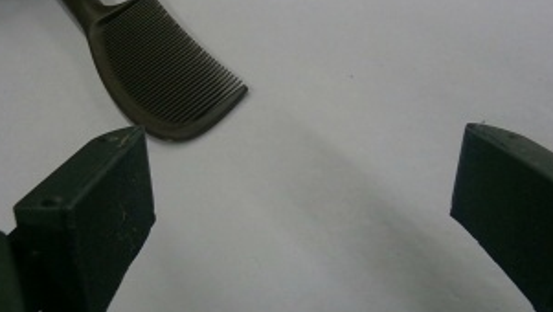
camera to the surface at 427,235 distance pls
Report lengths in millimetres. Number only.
133
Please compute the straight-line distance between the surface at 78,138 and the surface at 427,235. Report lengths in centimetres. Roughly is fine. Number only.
17
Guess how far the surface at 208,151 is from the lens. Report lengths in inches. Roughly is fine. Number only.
7
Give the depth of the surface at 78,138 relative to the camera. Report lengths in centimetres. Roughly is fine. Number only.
20
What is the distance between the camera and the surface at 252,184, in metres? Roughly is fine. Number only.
0.16
